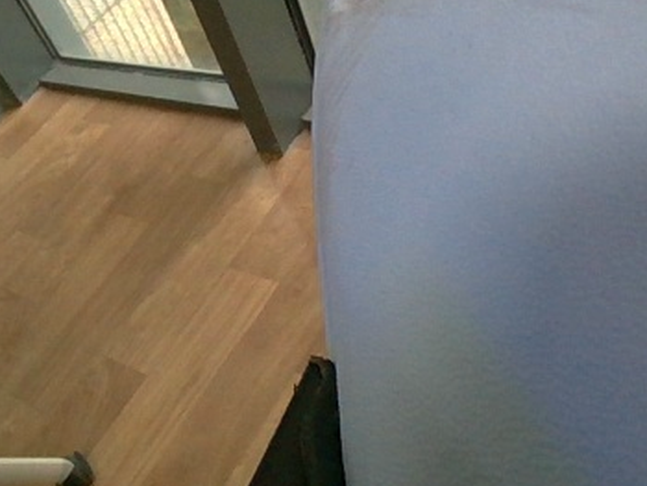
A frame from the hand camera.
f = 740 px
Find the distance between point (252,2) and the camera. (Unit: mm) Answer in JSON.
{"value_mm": 1064}

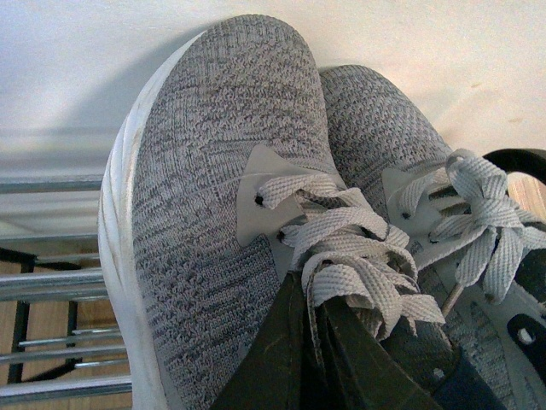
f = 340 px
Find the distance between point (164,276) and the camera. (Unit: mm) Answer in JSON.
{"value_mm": 104}

